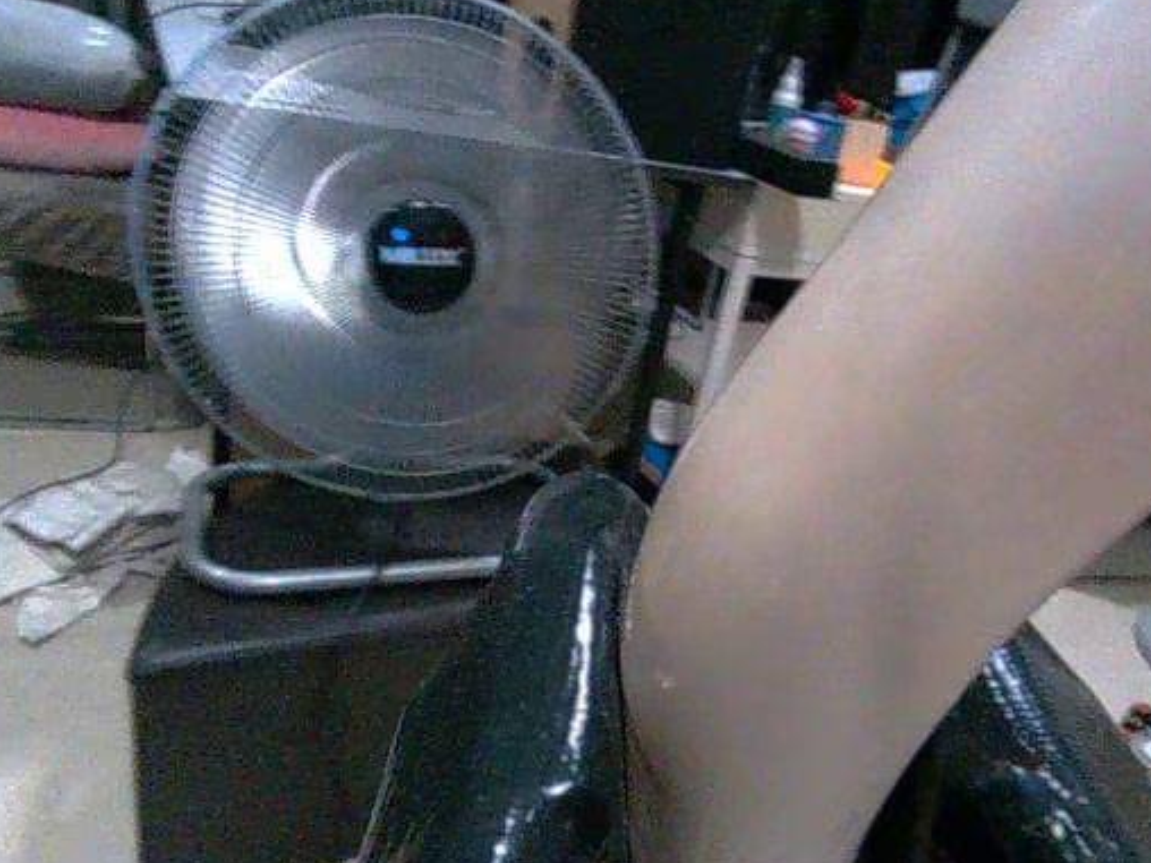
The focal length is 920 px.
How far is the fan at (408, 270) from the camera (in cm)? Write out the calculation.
Actual size ≈ 44.3 cm
Opposite edges: (149, 316), (653, 227)
Size in the image = sqrt((653 - 149)^2 + (316 - 227)^2) = 512 px
Depth = focal length * actual size / size in the image = 920 * 44.3 / 512 = 79.6 cm
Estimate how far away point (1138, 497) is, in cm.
6.5
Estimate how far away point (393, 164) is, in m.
0.782
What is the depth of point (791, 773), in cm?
6.0
